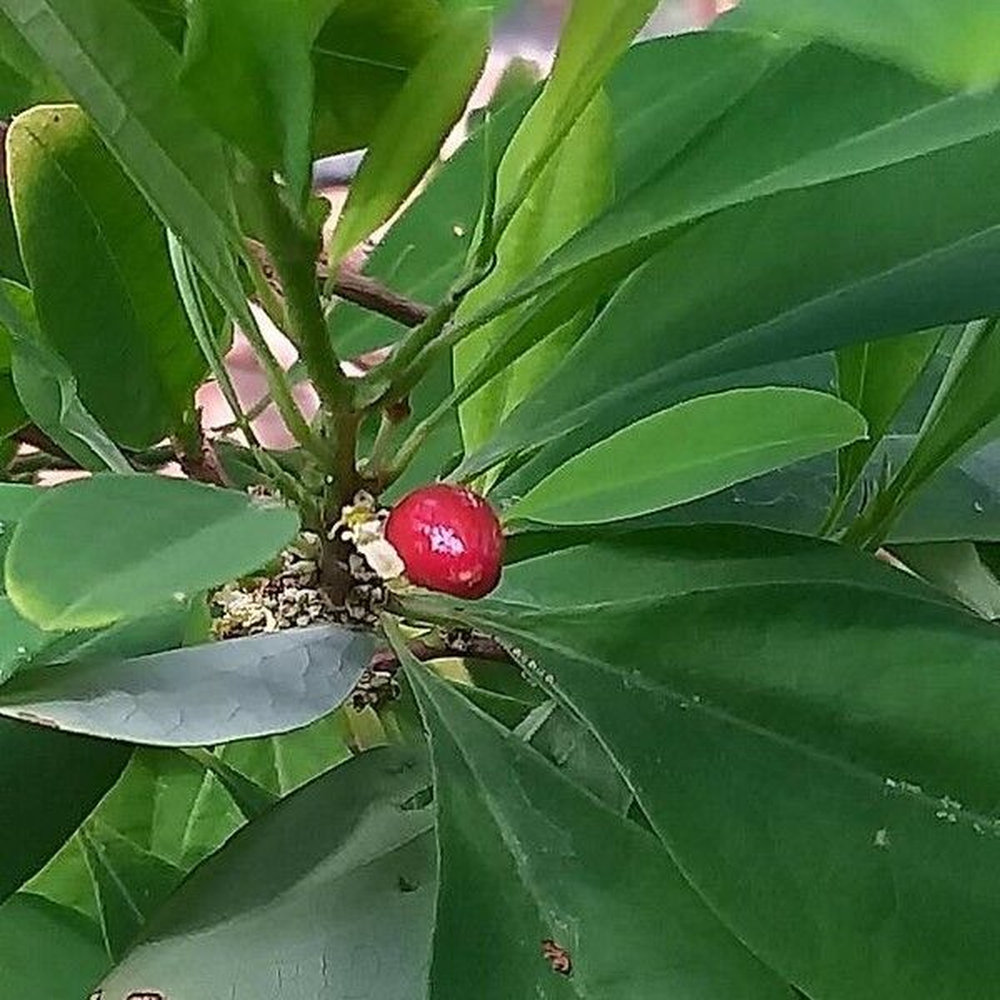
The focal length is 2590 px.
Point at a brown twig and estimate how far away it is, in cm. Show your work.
Pixel: (444, 650)
Endpoints: (372, 659), (500, 645)
Size in the image = √((500 − 372)² + (659 − 645)²) = 129 px
Real size ≈ 1.3 cm
Distance = focal length × real size ÷ size in the image = 2590 × 1.3 ÷ 129 = 26.1 cm
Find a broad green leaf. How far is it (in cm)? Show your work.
Pixel: (557, 880)
Endpoints: (397, 647), (750, 997)
Size in the image = √((750 − 397)² + (997 − 647)²) = 497 px
Real size ≈ 4.0 cm
Distance = focal length × real size ÷ size in the image = 2590 × 4.0 ÷ 497 = 20.8 cm
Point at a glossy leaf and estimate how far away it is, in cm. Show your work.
Pixel: (524, 254)
Endpoints: (470, 450), (600, 94)
Size in the image = √((600 − 470)² + (450 − 94)²) = 379 px
Real size ≈ 3.5 cm
Distance = focal length × real size ÷ size in the image = 2590 × 3.5 ÷ 379 = 23.9 cm
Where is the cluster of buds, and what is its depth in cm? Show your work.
Pixel: (275, 595)
Endpoints: (214, 629), (317, 574)
Size in the image = √((317 − 214)² + (629 − 574)²) = 117 px
Real size ≈ 1.0 cm
Distance = focal length × real size ÷ size in the image = 2590 × 1.0 ÷ 117 = 22.1 cm
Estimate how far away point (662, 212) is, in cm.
19.3
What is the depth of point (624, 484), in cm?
22.5
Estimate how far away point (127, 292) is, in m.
0.235
